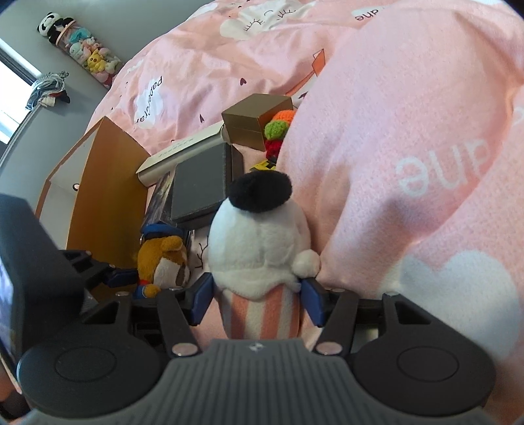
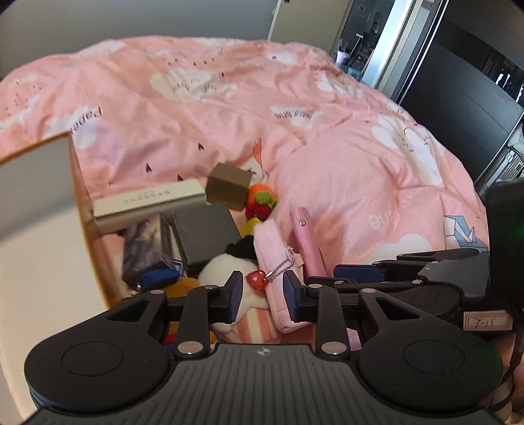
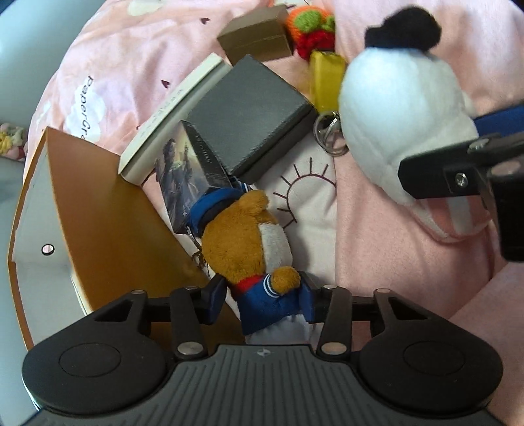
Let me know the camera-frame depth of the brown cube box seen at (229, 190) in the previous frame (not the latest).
The distance between the lens and the brown cube box seen at (229, 190) in the previous frame (not the latest) is 0.330 meters.
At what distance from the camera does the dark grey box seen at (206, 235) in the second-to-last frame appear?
The dark grey box seen at (206, 235) in the second-to-last frame appears at a camera distance of 0.272 meters.
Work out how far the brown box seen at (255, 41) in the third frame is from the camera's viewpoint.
The brown box seen at (255, 41) in the third frame appears at a camera distance of 0.166 meters.
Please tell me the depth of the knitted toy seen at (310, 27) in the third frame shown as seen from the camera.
Seen from the camera, the knitted toy seen at (310, 27) in the third frame shown lies at a depth of 0.140 meters.
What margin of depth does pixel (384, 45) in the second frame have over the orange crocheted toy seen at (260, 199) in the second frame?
Depth-wise, pixel (384, 45) in the second frame exceeds the orange crocheted toy seen at (260, 199) in the second frame by 1.966 meters.
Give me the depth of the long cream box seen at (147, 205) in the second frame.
The long cream box seen at (147, 205) in the second frame has a depth from the camera of 0.282 meters.
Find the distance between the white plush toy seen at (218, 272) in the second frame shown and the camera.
Along the camera's viewing axis, the white plush toy seen at (218, 272) in the second frame shown is 0.230 meters out.
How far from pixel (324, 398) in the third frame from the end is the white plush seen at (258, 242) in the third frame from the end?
The distance of the white plush seen at (258, 242) in the third frame from the end from pixel (324, 398) in the third frame from the end is about 0.083 meters.
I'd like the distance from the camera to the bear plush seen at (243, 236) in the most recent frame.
The range from the camera to the bear plush seen at (243, 236) in the most recent frame is 0.135 meters.
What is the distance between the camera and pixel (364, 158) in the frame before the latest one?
The distance from the camera to pixel (364, 158) in the frame before the latest one is 0.312 meters.
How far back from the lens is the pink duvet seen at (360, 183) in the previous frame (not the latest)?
Along the camera's viewing axis, the pink duvet seen at (360, 183) in the previous frame (not the latest) is 0.293 meters out.
